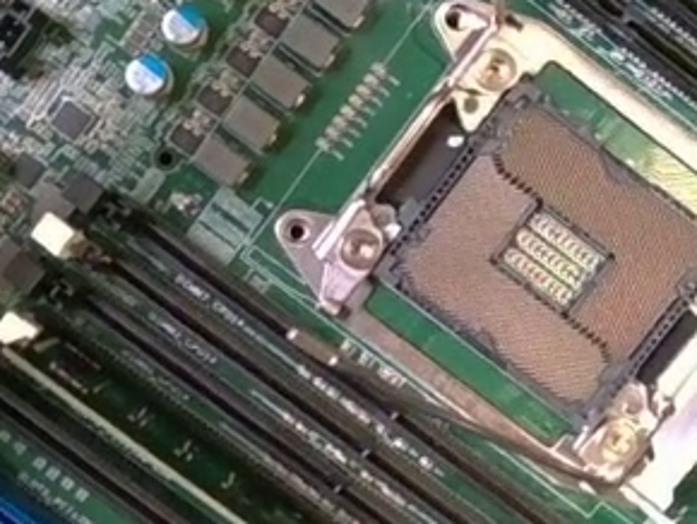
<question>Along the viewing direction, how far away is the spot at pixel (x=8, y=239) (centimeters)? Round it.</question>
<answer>20cm</answer>
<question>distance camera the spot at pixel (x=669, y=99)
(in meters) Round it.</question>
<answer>0.21m</answer>
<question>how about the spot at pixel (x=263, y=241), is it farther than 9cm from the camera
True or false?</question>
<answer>True</answer>
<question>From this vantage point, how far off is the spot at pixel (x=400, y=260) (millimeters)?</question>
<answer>206mm</answer>
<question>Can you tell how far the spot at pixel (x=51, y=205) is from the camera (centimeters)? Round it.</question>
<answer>20cm</answer>
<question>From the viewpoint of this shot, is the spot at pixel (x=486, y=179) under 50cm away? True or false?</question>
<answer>True</answer>
